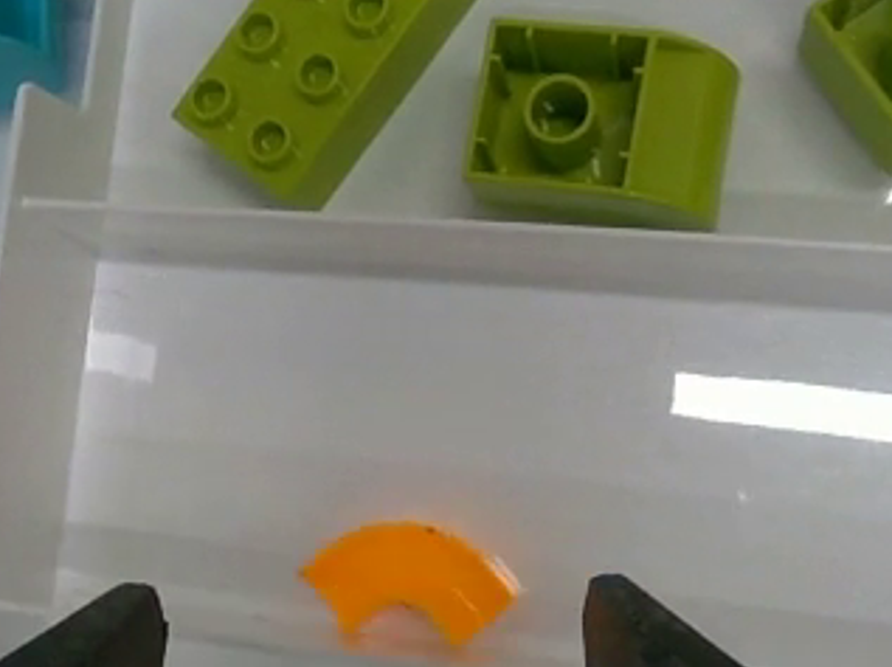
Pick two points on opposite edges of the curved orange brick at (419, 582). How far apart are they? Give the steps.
True size ≈ 4.3 cm
Edge pixels: (302, 571), (515, 592)
Size in pixels = √((515 - 302)² + (592 - 571)²) = 214 px
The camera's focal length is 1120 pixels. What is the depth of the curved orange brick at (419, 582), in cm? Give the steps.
Depth = focal length · true size / size in pixels = 1120 · 4.3 / 214 = 22.5 cm
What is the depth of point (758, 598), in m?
0.213
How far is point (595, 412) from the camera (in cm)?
22.3
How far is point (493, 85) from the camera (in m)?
0.212
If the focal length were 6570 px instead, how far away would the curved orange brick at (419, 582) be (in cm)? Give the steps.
Depth = focal length · true size / size in pixels = 6570 · 4.3 / 214 = 132.0 cm
